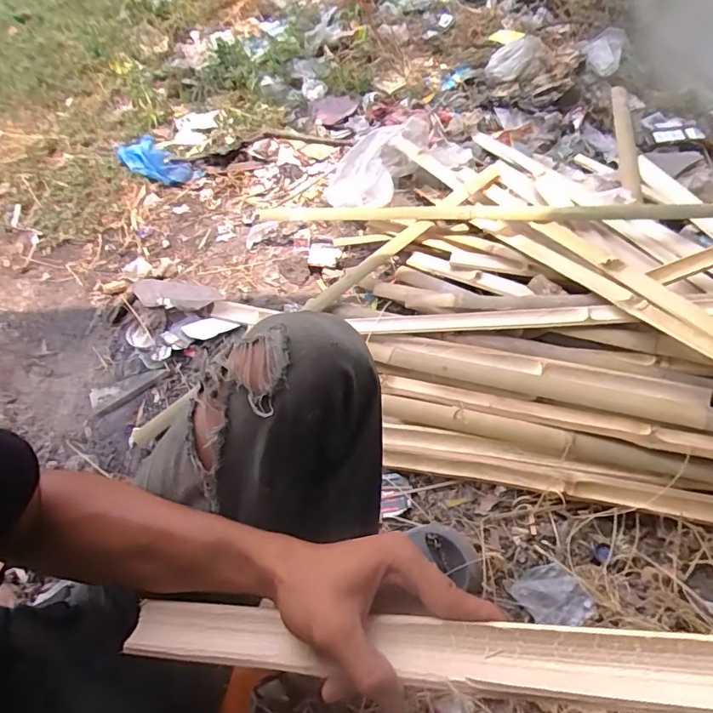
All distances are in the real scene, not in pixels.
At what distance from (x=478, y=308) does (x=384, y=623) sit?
2.124 ft

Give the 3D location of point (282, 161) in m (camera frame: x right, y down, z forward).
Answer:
(-0.196, -0.521, 1.321)

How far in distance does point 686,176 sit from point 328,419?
123.9 cm

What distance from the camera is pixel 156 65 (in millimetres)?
1534

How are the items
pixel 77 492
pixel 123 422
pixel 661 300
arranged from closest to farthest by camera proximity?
pixel 77 492, pixel 661 300, pixel 123 422

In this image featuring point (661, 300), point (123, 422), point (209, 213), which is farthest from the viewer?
point (209, 213)

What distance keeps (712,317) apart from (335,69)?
1.212 meters

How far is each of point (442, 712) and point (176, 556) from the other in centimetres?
47.6

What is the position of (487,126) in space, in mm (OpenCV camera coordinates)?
(360, -635, 1366)

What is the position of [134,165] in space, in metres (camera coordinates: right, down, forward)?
(-0.573, -0.492, 1.275)

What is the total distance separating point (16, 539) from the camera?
39.2cm

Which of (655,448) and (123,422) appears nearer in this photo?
(655,448)

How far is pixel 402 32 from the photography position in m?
1.565

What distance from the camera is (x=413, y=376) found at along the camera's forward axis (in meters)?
0.869

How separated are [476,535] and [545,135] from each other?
1.090 m

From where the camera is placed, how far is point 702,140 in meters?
1.244

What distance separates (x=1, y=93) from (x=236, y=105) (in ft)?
2.374

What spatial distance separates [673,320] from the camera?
2.463 ft

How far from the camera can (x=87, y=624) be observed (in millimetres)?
434

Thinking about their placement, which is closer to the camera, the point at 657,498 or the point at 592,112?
the point at 657,498

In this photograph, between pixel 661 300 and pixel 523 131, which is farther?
pixel 523 131

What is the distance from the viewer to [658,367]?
76.5 centimetres

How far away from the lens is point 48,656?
1.344 ft
